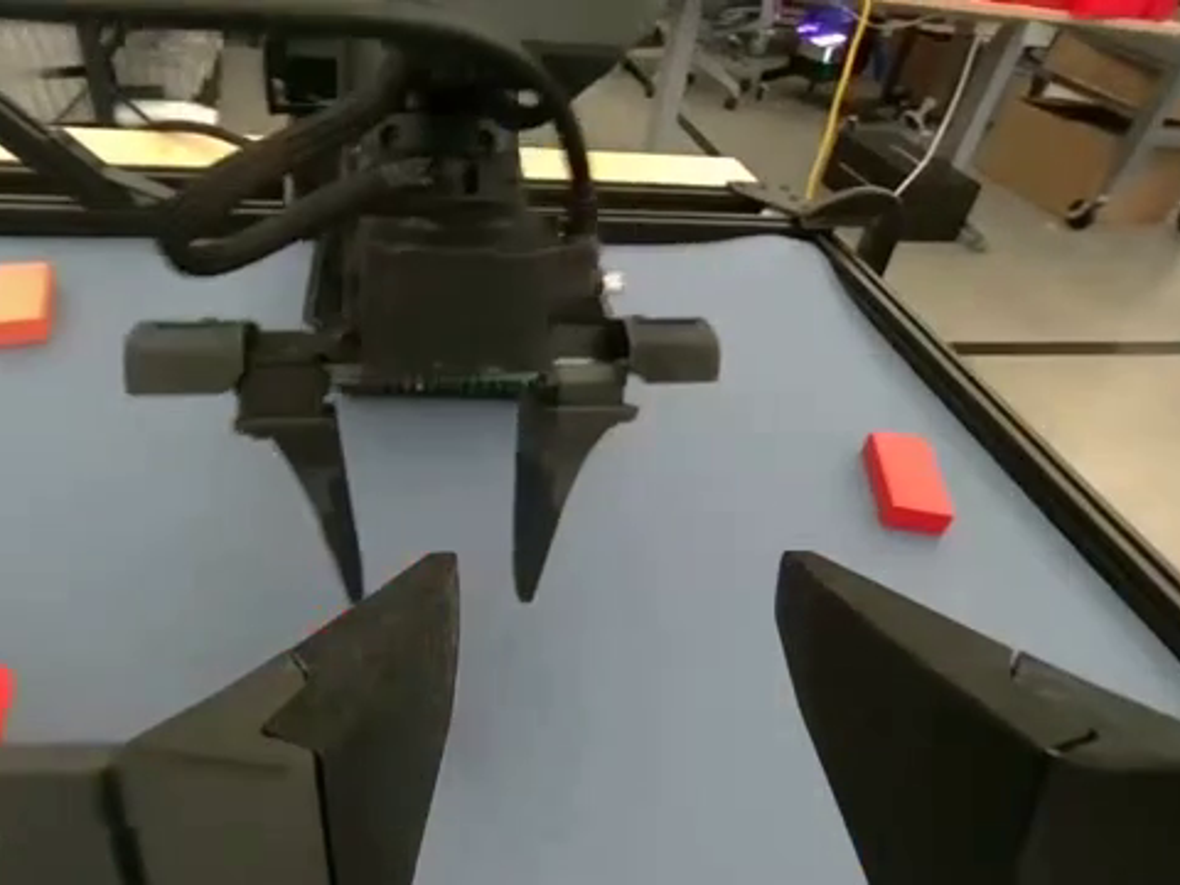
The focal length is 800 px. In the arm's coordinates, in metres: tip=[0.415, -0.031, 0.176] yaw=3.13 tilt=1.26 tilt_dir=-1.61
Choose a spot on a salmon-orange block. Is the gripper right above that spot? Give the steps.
Salmon-orange block: at (23, 286)
Going straight down, the gripper lands: below the image
Offset right in the image ~ -0.274 m
Offset up in the image ~ 0.304 m
Image right, in the arm's axes = (cos(yaw), sin(yaw)) = (cos(3.13), sin(3.13)) = (-1.000, 0.012)
Image up, in the arm's axes = (-sin(yaw), cos(yaw)) = (-0.012, -1.000)
Move = offset right * image right + offset up * image up = -0.274 * (-1.000, 0.012) + 0.304 * (-0.012, -1.000) = (0.270, -0.307) m
New position = tip + move = (0.415, -0.031) + (0.270, -0.307) = (0.685, -0.338) m
Distance to move = sqrt(0.270**2 + (-0.307)**2) = 0.409 m
Lined up (within 0.02 m)? 0.409 >= 0.02, so no
